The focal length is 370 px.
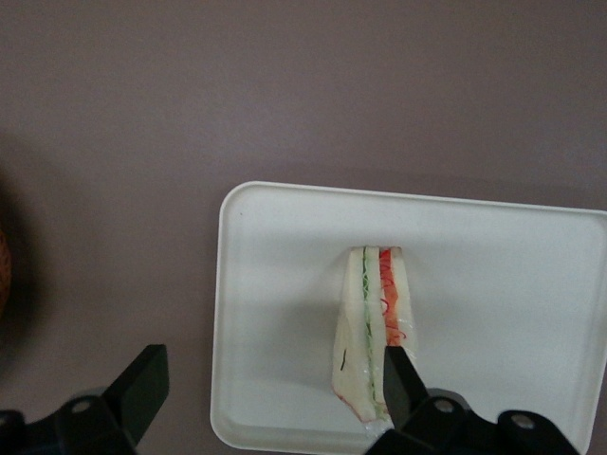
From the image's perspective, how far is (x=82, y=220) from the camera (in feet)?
1.128

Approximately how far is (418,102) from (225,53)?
0.579ft

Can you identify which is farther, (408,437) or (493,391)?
(493,391)

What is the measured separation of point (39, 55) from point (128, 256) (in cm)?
19.3

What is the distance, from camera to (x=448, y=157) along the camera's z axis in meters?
0.332

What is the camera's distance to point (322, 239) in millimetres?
343

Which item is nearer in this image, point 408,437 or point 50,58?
point 408,437

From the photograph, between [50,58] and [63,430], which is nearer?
[63,430]

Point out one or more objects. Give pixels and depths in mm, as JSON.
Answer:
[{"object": "sandwich", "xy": [372, 323], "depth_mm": 287}, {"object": "cream tray", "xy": [276, 285], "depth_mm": 350}]

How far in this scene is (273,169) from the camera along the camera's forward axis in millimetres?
336

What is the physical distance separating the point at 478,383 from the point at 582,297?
0.422 feet

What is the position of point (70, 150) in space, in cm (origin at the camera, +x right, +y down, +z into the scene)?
(-21.6, -7.5, 33.5)

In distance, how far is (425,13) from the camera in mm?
316

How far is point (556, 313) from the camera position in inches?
13.82

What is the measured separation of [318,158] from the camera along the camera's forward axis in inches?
13.15

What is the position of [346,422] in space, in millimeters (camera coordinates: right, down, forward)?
(41, 191, 368)

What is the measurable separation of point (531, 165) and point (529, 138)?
0.024m

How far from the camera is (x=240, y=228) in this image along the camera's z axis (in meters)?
0.342
